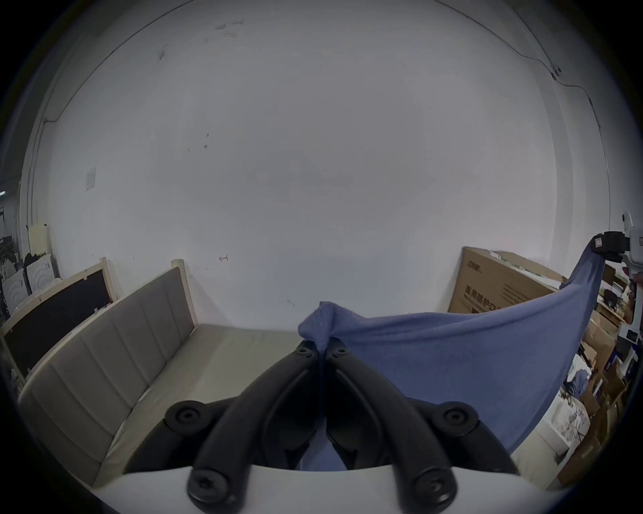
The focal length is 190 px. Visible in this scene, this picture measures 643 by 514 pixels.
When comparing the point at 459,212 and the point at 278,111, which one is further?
the point at 459,212

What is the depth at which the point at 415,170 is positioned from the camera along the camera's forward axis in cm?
76.5

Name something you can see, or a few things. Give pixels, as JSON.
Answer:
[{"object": "padded beige couch", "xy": [146, 352]}, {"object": "blue shirt", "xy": [453, 354]}]

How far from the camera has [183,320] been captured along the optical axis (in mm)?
792

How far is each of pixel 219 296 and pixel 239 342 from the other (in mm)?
266

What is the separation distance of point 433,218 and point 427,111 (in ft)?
1.85

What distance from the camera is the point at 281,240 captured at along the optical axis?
33.05 inches

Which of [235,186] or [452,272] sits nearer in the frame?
[235,186]

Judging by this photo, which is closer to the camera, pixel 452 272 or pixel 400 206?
pixel 400 206

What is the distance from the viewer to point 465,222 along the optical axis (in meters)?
0.84

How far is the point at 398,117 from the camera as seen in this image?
689 mm

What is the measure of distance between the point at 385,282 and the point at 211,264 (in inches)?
34.77

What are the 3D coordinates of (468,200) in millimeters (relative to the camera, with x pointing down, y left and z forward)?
(-312, -795, 807)

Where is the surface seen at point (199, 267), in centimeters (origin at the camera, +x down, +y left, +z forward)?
(4.9, 64.0, 85.9)

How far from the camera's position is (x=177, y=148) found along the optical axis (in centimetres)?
67.9

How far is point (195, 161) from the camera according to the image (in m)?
0.71

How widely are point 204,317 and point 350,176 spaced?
1.08 m

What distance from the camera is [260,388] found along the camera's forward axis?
63 mm
